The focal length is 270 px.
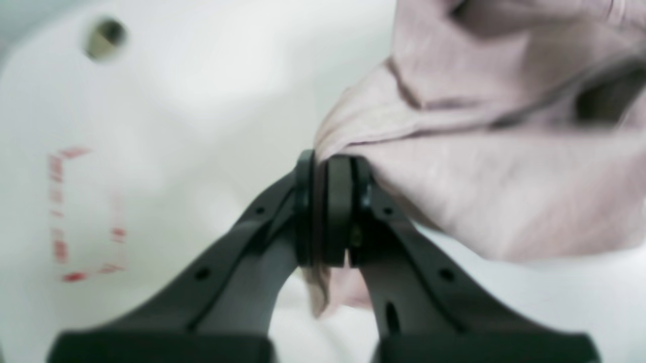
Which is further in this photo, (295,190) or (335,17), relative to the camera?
(335,17)

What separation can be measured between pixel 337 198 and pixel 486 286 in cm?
22.9

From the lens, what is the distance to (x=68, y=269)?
1.019 ft

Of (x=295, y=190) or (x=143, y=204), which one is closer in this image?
(x=295, y=190)

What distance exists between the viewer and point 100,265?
0.31m

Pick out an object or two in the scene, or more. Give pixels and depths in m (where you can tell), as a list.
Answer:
- cloth (480, 192)
- tape (60, 211): 0.330 m

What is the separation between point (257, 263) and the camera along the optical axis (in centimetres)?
7.6

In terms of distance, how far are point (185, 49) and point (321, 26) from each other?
0.18 meters

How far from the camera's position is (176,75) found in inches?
13.99

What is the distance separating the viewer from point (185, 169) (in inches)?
12.61

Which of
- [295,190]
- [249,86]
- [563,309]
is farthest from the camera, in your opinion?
[249,86]

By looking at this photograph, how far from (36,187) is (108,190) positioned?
4.35 inches

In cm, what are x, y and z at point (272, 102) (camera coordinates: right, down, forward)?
(-6.6, -9.7, 32.4)

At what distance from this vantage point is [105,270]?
0.999 feet

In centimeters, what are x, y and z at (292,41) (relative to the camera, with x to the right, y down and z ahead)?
(-4.4, -17.9, 34.1)

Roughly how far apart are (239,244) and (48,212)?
16.37 inches

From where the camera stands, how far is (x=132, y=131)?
1.129 feet

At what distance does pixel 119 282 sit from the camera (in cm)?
30.0
